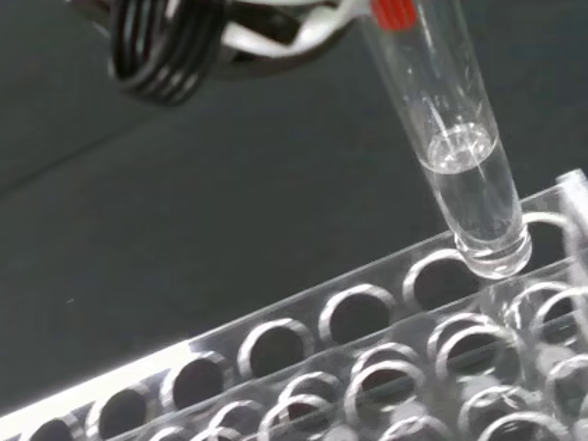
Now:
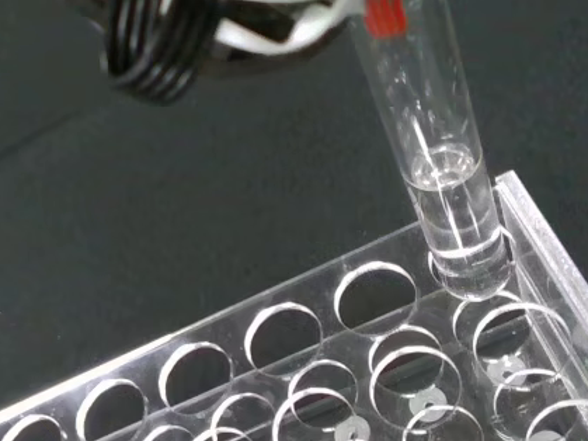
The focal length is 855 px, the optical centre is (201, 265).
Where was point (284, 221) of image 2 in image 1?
[332, 230]
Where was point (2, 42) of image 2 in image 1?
[67, 58]
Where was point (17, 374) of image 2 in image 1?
[79, 363]
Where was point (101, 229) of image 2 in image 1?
[160, 233]
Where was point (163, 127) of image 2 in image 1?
[219, 141]
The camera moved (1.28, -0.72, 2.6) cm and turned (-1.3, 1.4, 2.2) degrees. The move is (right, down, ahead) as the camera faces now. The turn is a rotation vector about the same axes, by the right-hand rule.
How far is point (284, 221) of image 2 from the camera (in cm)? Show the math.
Same point in image 1: (332, 230)
Lens distortion: small
Corrected for the turn = (332, 230) rotated by (1.3, -1.4, -2.2) degrees = (309, 206)
Shift in x = 309 - 284 = 25 px
Pixels from centre = 309 - 201 = 108 px
Depth = (focal length × move right - pixels from centre × move ahead) / shift = (855 × 1.28 - 108 × 2.6) / 25 = (1094.4 - 280.8) / 25 = 813.6 / 25 = 32.5 cm
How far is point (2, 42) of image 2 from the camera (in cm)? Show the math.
Same point in image 1: (67, 58)
Lens distortion: small
Corrected for the turn = (67, 58) rotated by (1.3, -1.4, -2.2) degrees = (36, 42)
Shift in x = 36 - 2 = 34 px
Pixels from centre = 36 - 201 = -165 px
Depth = (focal length × move right - pixels from centre × move ahead) / shift = (855 × 1.28 - (-165) × 2.6) / 34 = (1094.4 - (-429)) / 34 = 1523.4 / 34 = 44.8 cm
